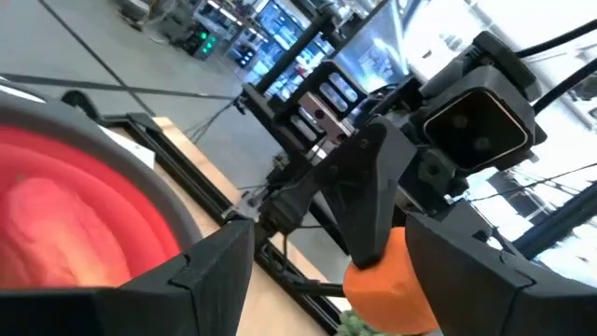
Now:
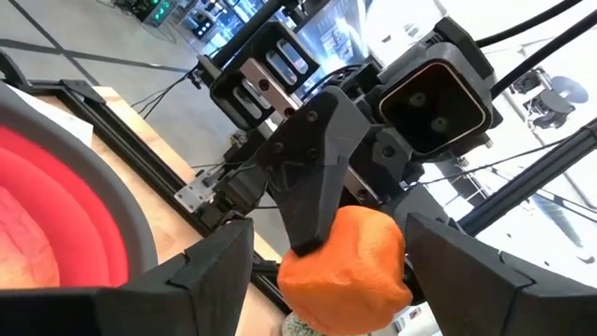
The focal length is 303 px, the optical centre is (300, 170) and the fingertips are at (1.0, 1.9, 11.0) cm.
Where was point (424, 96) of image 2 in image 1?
[466, 118]
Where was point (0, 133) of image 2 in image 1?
[78, 155]
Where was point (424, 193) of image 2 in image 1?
[468, 207]
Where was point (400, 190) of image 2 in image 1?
[445, 204]
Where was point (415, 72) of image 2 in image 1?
[457, 98]
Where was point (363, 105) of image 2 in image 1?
[408, 126]
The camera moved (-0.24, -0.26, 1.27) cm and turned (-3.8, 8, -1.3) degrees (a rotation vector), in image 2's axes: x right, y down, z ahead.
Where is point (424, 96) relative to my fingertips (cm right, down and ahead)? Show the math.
Same point in image 1: (466, 118)
Lens distortion: small
Without the rotation = (466, 118) rotated by (3.8, -8, 1.3) degrees = (418, 104)
Parallax in y = 104 - 96 = 8 px, too small to triangulate
Depth ≈ 16.5 cm
Right of the camera = (x - centre x) × depth / focal length = (424 - 300) × 16.5 / 303 = 6.8 cm
Down from the camera = (y - centre y) × depth / focal length = (96 - 170) × 16.5 / 303 = -4.0 cm
Offset = (right, down, depth) - fingertips = (6.8, -4.0, 16.5) - (1.0, 1.9, 11.0) = (5.8, -5.9, 5.5) cm
Between the fingers? no
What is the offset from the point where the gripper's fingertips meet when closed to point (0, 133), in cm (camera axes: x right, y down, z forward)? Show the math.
Same point in image 1: (78, 155)
Lens distortion: small
Without the rotation = (78, 155) rotated by (3.8, -8, 1.3) degrees = (4, 125)
Parallax in y = 125 - 133 = -8 px, too small to triangulate
Depth ≈ 18.5 cm
Right of the camera ≈ -18.6 cm
Down from the camera ≈ -2.3 cm
Offset = (right, down, depth) - fingertips = (-18.6, -2.3, 18.5) - (1.0, 1.9, 11.0) = (-19.6, -4.2, 7.5) cm
Between the fingers? no
